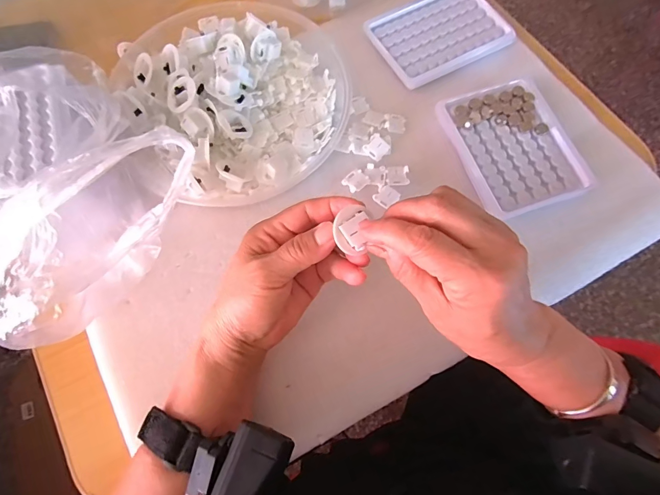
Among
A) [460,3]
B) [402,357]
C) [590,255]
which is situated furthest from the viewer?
[460,3]

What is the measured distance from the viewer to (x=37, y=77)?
0.288 meters

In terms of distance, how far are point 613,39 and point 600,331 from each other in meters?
1.058

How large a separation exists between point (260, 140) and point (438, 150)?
0.169m

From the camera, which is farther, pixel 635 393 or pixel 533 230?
pixel 533 230

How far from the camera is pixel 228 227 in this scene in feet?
1.119

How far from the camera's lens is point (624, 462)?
0.229 m

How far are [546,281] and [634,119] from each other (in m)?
1.284

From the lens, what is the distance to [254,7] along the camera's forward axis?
0.384 metres

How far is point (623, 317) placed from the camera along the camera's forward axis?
106.1cm

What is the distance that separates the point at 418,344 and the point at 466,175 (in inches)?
6.33

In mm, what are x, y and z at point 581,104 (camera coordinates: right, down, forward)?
(251, -143, 393)

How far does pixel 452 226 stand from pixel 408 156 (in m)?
0.179

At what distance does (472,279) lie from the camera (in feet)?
0.642

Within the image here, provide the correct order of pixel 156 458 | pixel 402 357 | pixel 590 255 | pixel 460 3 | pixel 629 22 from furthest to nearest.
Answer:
pixel 629 22 > pixel 460 3 > pixel 590 255 > pixel 402 357 > pixel 156 458

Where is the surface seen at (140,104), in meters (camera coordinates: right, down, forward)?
(-0.172, -0.129, 0.327)

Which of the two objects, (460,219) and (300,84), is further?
(300,84)

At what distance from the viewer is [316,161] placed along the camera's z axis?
1.101 feet

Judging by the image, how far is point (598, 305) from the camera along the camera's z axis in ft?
3.490

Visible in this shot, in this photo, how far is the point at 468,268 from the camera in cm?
19.6

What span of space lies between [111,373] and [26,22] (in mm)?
426

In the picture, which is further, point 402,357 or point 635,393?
point 402,357

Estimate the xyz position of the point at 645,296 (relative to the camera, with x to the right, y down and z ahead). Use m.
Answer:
(0.870, 0.137, 1.086)
